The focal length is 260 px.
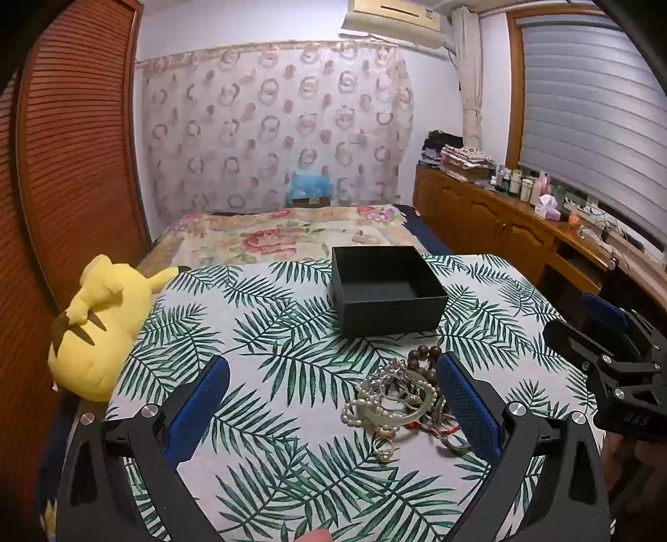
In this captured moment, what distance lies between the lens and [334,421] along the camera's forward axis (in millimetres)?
215

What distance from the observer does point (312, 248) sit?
3.654ft

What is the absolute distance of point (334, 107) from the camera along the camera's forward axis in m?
1.732

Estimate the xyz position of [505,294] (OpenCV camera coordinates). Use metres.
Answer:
(0.303, 0.019, 0.379)

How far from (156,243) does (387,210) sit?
1.352 metres

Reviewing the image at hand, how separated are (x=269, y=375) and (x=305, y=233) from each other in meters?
1.058

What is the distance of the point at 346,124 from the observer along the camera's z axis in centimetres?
182.3

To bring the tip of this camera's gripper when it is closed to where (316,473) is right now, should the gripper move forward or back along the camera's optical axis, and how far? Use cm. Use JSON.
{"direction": "forward", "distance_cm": 4.2}

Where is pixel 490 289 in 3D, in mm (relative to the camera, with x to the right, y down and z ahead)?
(276, 10, 389)

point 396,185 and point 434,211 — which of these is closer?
point 434,211

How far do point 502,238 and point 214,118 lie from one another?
2.238 metres

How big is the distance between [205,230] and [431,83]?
2.225 metres

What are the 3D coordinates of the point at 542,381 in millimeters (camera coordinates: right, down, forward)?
(269, 126, 230)

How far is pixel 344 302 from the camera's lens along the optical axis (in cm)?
26.9

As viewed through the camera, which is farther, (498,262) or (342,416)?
(498,262)

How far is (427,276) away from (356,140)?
6.485ft

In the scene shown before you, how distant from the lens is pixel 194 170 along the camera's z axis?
175.5 cm

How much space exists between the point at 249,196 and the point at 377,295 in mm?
1955

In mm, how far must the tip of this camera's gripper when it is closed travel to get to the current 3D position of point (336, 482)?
134

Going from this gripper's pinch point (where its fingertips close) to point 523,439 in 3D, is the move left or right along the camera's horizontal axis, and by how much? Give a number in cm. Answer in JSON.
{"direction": "right", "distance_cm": 5.5}

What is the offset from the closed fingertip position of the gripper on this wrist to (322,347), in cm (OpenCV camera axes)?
(-1.2, 3.9, 16.0)

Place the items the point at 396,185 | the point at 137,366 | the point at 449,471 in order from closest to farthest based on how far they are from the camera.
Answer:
1. the point at 449,471
2. the point at 137,366
3. the point at 396,185

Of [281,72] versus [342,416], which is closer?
[342,416]

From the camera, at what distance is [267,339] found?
0.298 m

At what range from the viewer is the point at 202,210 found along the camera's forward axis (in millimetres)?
1958

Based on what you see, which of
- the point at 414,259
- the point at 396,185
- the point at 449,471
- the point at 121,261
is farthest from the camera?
the point at 396,185

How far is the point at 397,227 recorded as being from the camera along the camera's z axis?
1361 mm
